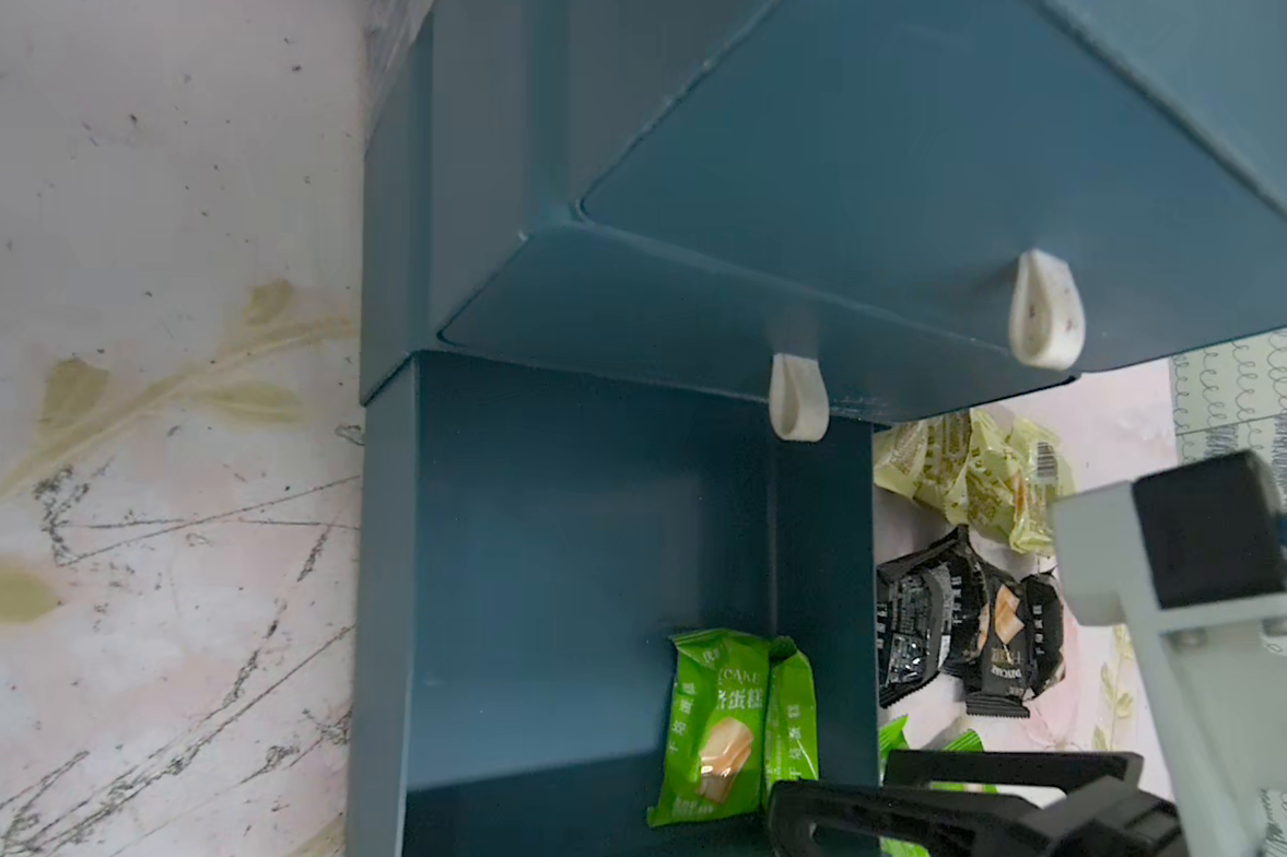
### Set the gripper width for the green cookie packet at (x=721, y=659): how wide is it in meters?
Approximately 0.038 m

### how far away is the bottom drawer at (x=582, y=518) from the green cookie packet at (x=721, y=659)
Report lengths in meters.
Approximately 0.077 m

